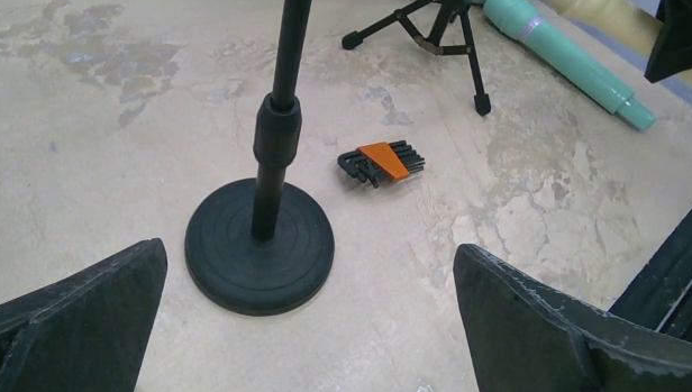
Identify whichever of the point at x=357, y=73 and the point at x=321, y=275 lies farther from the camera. the point at x=357, y=73
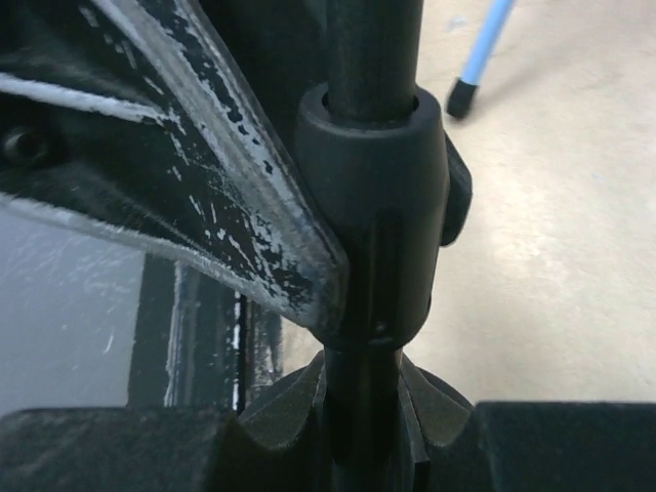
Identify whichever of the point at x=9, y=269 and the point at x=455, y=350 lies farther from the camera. the point at x=9, y=269
